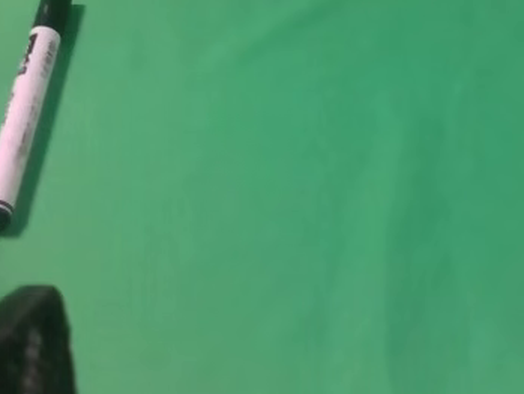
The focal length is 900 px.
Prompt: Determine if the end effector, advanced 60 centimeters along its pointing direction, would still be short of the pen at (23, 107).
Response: no

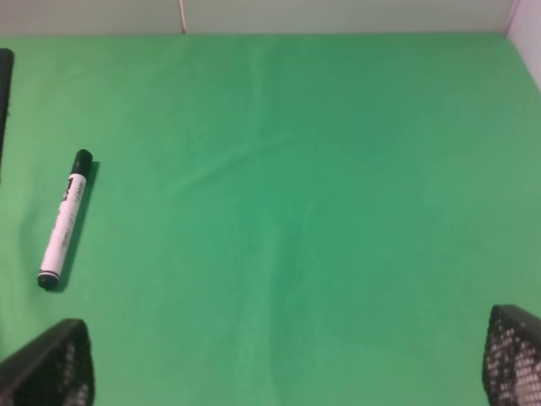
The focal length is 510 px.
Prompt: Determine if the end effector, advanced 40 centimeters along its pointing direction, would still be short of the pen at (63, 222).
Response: no

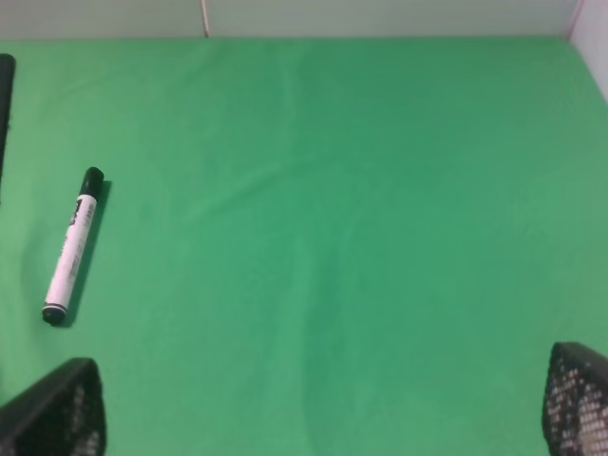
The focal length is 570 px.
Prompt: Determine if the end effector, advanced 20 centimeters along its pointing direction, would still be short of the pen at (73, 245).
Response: yes

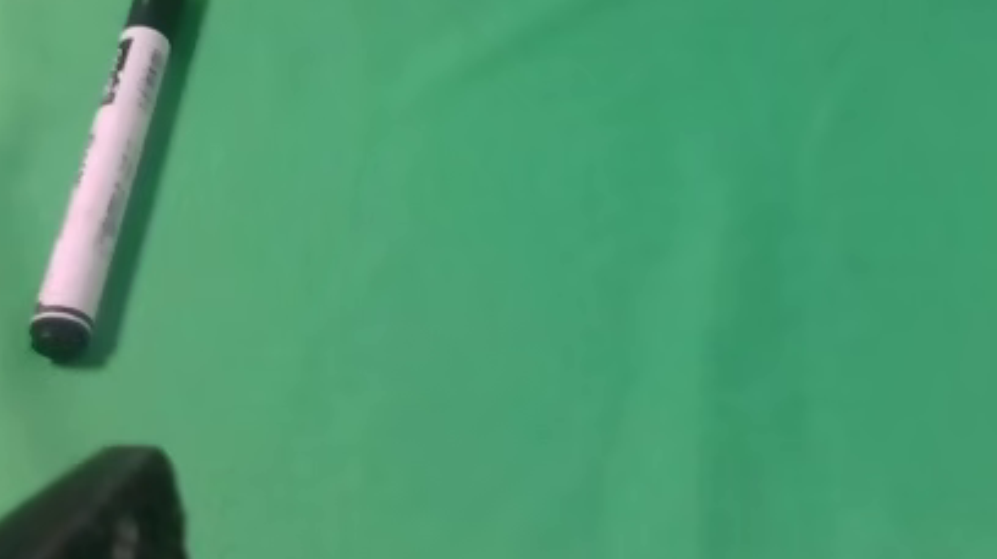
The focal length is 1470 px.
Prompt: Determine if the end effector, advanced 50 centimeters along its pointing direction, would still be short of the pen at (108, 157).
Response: no

